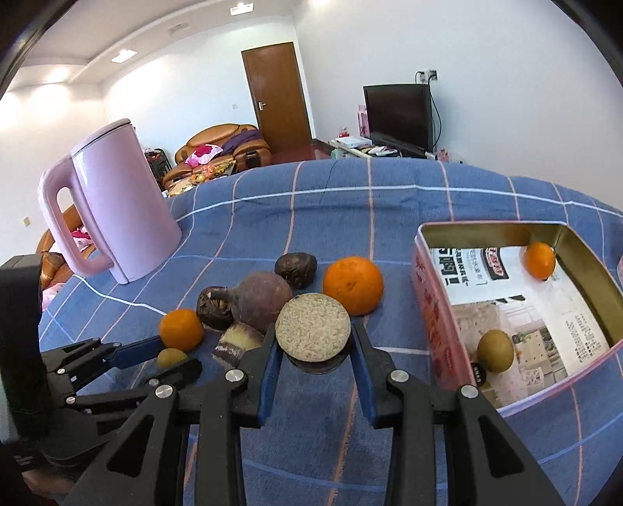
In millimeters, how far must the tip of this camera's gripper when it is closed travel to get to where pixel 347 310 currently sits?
45

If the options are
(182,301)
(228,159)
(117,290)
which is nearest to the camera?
(182,301)

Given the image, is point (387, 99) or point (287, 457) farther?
point (387, 99)

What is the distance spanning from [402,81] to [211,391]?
198.9 cm

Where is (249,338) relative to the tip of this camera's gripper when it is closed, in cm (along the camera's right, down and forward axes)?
(-4.3, 0.9, 1.5)

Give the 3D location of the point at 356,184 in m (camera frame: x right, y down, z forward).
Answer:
(0.047, -0.094, 0.254)

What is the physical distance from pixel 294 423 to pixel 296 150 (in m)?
4.23

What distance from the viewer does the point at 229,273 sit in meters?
0.24

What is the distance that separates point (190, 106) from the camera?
2904 millimetres

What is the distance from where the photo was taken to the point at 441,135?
1.19 m

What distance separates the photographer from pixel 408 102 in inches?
45.90

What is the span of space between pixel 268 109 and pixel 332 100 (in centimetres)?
138.7

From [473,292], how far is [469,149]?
133.8 centimetres

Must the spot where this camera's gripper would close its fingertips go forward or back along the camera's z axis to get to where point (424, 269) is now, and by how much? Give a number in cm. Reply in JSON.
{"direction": "forward", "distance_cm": 2.6}

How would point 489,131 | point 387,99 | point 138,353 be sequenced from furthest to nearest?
1. point 387,99
2. point 489,131
3. point 138,353

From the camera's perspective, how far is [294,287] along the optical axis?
0.21m

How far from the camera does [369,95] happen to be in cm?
151.2

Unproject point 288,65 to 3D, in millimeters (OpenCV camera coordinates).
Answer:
(-432, -3415, 2947)

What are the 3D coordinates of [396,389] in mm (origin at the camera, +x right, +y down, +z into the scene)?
(27, 39, 67)

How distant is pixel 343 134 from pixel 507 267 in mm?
2289

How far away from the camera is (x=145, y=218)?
260 millimetres

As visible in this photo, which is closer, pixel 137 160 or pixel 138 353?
pixel 138 353

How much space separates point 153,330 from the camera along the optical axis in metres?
0.19

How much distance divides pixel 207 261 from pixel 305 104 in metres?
4.28

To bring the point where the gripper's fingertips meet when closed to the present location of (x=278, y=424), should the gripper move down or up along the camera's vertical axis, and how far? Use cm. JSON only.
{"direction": "down", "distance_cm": 5.9}

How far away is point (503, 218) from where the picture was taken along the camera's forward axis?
200mm

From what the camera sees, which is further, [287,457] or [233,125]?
[233,125]
